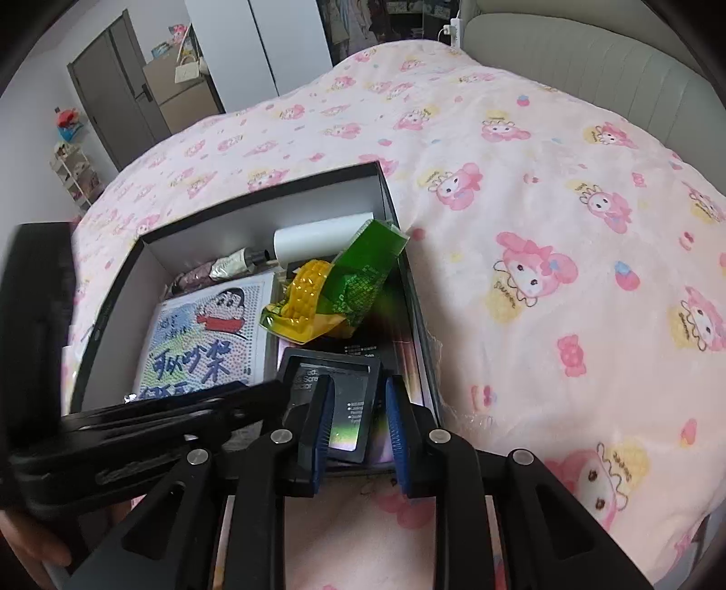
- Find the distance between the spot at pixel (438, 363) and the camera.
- 21.0 cm
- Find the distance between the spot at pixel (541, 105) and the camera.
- 30.7 cm
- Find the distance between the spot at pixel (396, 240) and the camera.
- 13.7 cm
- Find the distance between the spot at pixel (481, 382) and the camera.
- 19.0 cm
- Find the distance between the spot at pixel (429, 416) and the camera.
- 9.2 cm
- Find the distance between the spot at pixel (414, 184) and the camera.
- 33.7 cm
